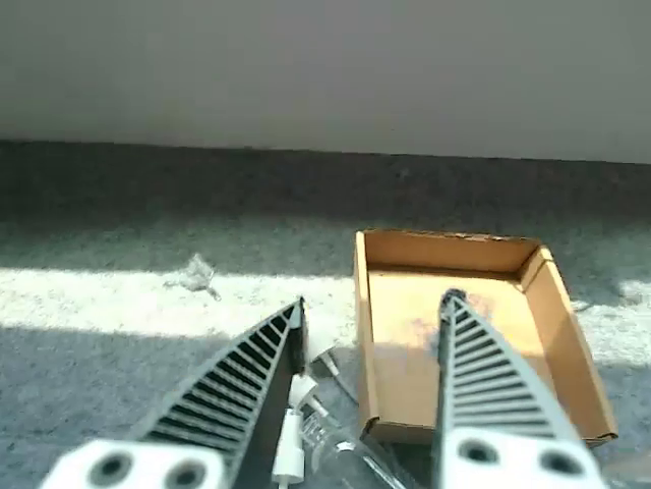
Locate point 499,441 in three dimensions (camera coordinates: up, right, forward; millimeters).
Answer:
(-33, 29, 76)

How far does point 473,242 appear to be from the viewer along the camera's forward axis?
37.1 centimetres

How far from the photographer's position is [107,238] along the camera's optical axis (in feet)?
1.277

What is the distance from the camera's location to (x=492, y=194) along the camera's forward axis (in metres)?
0.462

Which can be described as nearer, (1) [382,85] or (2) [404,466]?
(2) [404,466]

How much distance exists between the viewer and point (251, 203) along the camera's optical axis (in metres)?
0.429

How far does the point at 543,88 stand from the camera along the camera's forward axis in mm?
440

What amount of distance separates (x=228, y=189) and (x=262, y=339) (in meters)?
0.339

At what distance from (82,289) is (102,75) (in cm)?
19.2

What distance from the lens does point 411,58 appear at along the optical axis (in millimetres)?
411

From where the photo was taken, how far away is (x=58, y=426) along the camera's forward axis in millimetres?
293

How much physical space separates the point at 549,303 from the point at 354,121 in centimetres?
24.4

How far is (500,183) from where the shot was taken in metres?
0.474

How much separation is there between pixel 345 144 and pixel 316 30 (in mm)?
123

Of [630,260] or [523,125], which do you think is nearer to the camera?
[630,260]

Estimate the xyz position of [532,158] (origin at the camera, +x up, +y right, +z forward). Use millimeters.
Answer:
(93, 227, 504)

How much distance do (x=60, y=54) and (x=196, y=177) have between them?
0.492ft

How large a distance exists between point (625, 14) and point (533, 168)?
0.159 meters

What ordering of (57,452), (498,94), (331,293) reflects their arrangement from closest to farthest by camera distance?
(57,452) → (331,293) → (498,94)

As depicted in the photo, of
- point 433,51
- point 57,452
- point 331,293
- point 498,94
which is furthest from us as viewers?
point 498,94

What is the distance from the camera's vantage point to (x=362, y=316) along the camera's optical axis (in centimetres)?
31.8

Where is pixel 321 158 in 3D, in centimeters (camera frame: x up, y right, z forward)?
(8.9, -0.3, 47.8)
